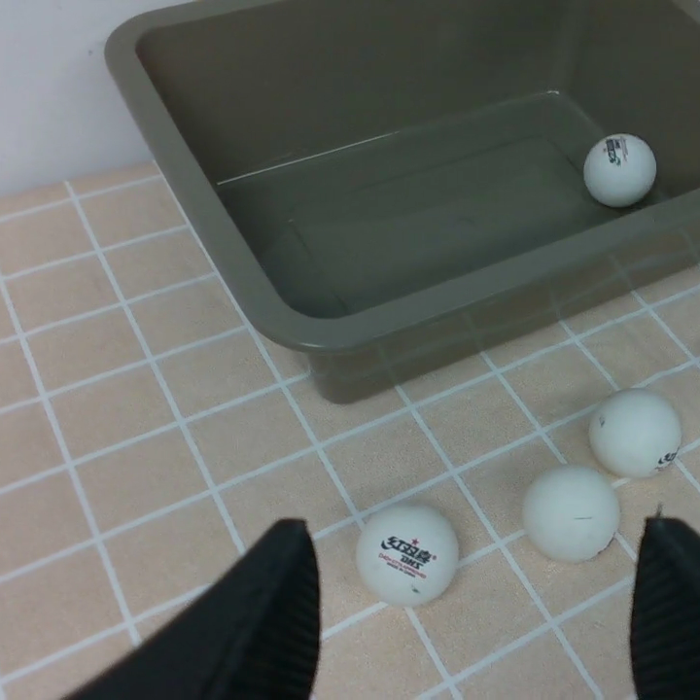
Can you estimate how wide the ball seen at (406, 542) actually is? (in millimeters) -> 38 mm.
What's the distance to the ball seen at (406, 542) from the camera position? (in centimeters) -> 31.8 cm.
